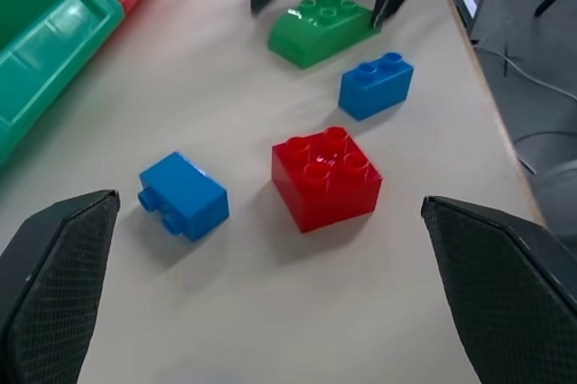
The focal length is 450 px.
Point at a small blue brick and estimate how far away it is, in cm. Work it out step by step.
Location: (189, 201)
Opposite edges: (152, 167), (214, 226)
Size in the image = √((214 − 152)² + (226 − 167)²) = 86 px
Physical size ≈ 3.6 cm
Depth = focal length × physical size / size in the image = 450 × 3.6 / 86 = 18.8 cm
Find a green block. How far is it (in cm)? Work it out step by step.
Location: (329, 23)
Opposite edges: (273, 50), (360, 7)
Size in the image = √((360 − 273)² + (50 − 7)²) = 97 px
Physical size ≈ 5.8 cm
Depth = focal length × physical size / size in the image = 450 × 5.8 / 97 = 26.9 cm
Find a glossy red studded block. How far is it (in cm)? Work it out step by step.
Location: (327, 183)
Opposite edges: (279, 190), (370, 163)
Size in the image = √((370 − 279)² + (190 − 163)²) = 95 px
Physical size ≈ 3.7 cm
Depth = focal length × physical size / size in the image = 450 × 3.7 / 95 = 17.5 cm
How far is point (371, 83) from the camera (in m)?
0.210
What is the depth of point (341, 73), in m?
0.244
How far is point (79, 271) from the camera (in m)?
0.078
